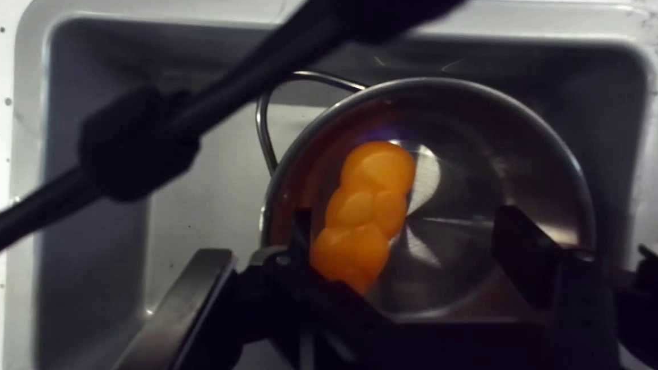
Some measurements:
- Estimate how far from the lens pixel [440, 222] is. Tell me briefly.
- Roughly 0.204 meters from the viewpoint.
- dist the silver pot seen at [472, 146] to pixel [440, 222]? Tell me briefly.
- About 0.040 meters, straight-line.
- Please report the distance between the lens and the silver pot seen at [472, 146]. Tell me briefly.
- About 0.192 meters from the camera.
